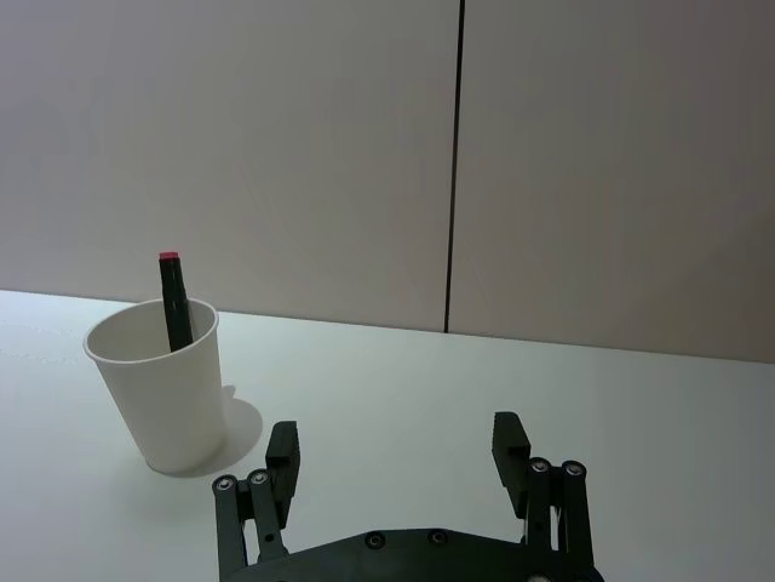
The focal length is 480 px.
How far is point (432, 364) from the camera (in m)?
0.500
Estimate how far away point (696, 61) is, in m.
0.382
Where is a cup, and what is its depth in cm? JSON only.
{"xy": [162, 383], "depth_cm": 31.7}
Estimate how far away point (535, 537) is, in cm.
12.3
